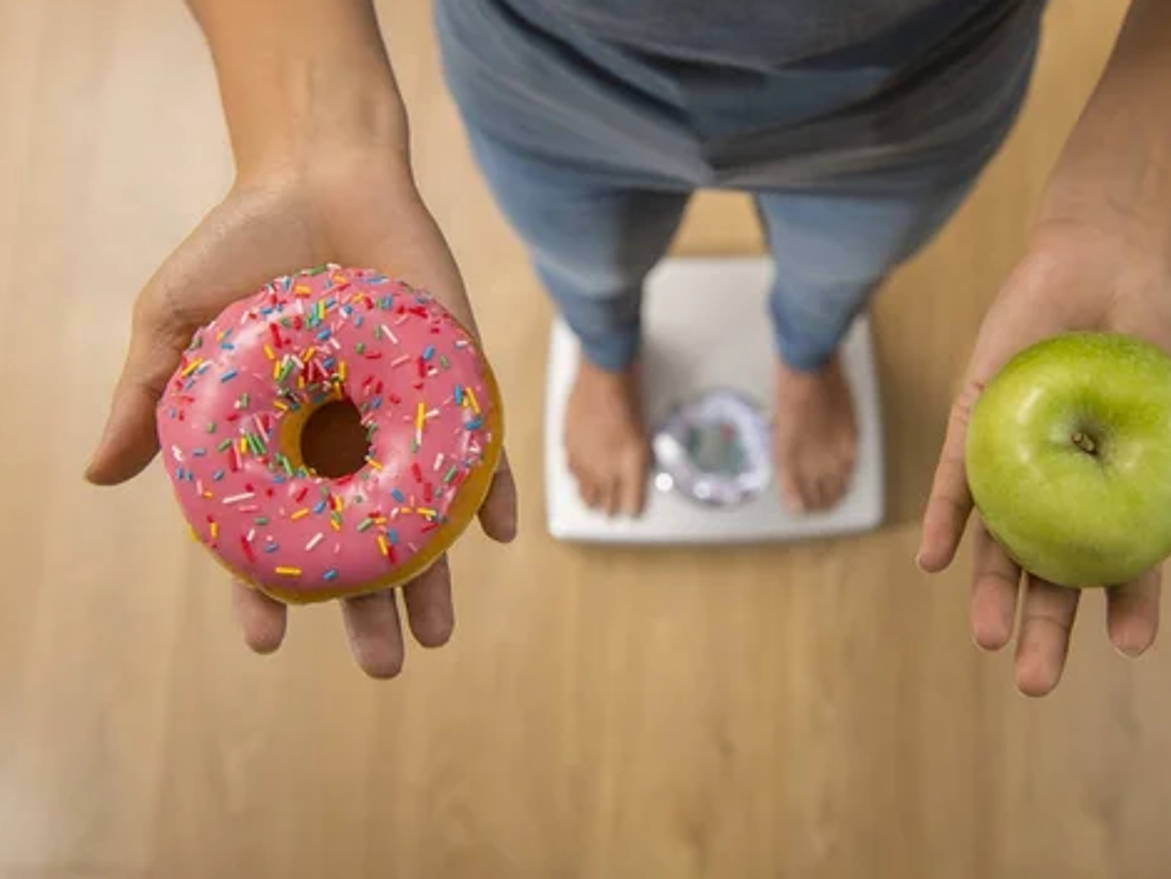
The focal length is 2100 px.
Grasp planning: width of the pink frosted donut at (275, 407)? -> about 10.4 cm
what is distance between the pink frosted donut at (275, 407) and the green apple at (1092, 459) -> about 25.5 cm
